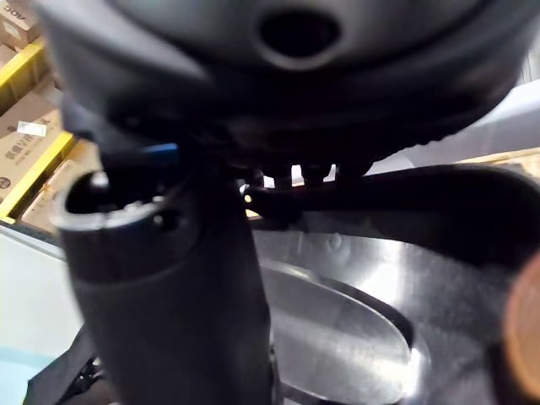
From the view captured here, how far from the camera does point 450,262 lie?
4.67 inches

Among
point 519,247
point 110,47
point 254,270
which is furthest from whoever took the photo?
point 519,247

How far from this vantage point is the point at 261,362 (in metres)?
0.07

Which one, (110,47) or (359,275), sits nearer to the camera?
(110,47)

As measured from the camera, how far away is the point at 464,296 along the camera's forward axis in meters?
0.11

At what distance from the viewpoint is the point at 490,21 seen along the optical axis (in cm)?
4.4

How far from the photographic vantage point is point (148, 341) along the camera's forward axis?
0.05 m

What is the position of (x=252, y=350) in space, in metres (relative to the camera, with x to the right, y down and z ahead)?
(-0.006, 0.040, 0.070)

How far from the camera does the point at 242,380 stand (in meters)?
0.07

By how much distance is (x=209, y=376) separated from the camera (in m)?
0.06

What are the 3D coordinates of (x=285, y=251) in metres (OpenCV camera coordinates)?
(0.006, 0.028, 0.155)

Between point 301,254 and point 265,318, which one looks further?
point 301,254

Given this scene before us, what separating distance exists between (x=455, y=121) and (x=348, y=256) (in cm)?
9.3

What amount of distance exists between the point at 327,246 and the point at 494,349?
0.08m

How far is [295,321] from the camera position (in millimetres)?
142

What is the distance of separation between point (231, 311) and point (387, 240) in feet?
0.33

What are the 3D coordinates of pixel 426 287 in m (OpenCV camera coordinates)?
(0.072, 0.039, 0.122)

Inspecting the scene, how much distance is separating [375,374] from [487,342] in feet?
0.17

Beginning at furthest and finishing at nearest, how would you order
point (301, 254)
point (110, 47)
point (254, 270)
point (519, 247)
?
point (301, 254), point (519, 247), point (254, 270), point (110, 47)

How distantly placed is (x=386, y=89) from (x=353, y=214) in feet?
0.31

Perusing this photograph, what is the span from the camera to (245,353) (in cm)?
6.8

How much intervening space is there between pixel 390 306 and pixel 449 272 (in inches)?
1.25

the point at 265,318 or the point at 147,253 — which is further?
the point at 265,318
